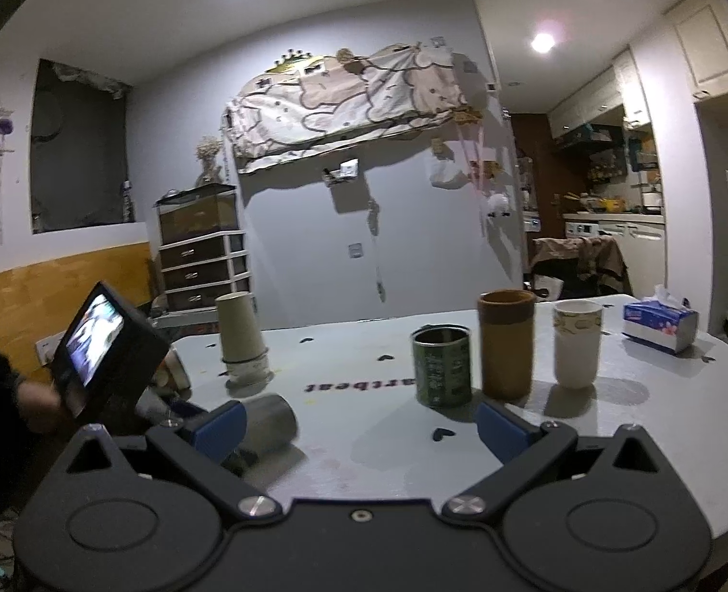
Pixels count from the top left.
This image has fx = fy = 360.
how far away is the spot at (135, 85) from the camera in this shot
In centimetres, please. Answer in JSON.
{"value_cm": 134.8}

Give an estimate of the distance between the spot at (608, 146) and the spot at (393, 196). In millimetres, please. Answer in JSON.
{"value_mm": 2460}

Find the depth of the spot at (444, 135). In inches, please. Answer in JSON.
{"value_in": 48.7}

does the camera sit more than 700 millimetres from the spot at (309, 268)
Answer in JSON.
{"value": true}

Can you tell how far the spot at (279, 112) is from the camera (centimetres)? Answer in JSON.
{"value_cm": 128.3}

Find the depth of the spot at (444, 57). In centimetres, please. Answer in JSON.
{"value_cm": 113.1}

